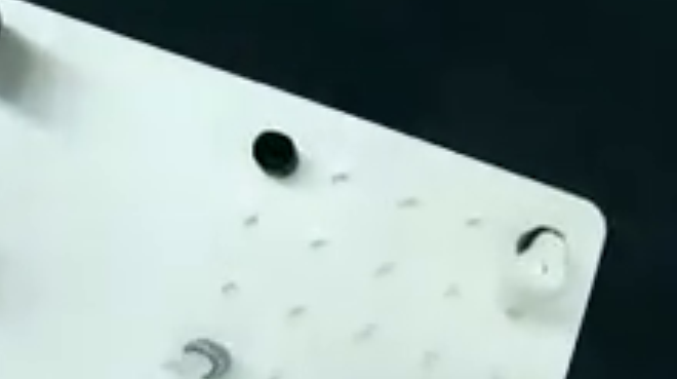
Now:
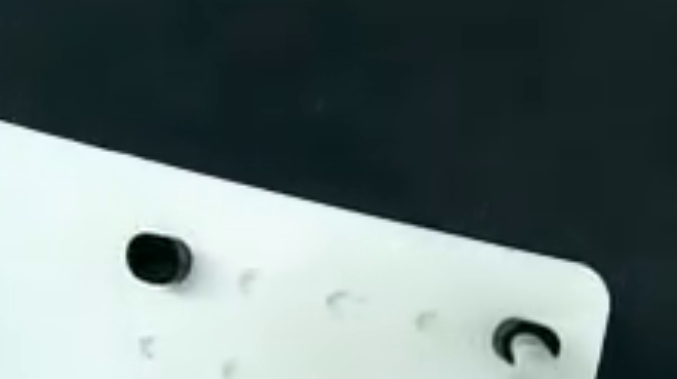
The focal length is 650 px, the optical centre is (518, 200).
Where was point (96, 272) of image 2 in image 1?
[218, 161]
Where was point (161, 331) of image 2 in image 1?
[264, 212]
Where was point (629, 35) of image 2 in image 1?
[638, 41]
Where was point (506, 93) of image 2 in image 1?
[543, 73]
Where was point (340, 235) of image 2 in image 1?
[414, 154]
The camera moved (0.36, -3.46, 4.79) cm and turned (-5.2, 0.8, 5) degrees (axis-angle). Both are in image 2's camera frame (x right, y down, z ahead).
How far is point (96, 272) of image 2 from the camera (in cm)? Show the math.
In image 1: (218, 161)
Lens distortion: too large to triangulate
Depth by eye ~ 12.1 cm
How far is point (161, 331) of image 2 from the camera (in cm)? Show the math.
In image 1: (264, 212)
Lens distortion: too large to triangulate
Depth by eye ~ 12.4 cm
